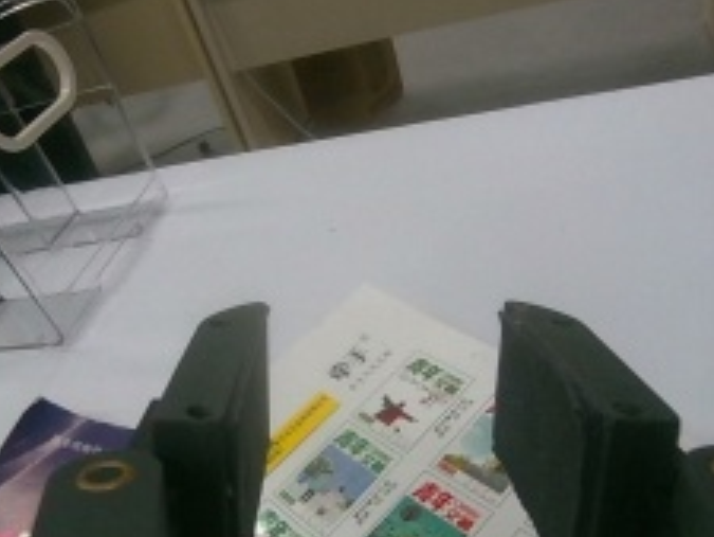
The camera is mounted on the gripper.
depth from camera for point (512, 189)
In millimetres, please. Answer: 360
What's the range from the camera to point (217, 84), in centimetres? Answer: 176.2
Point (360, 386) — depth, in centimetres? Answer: 23.4
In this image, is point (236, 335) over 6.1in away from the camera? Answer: no
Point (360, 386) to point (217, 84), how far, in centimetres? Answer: 164.8
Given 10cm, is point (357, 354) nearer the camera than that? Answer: no
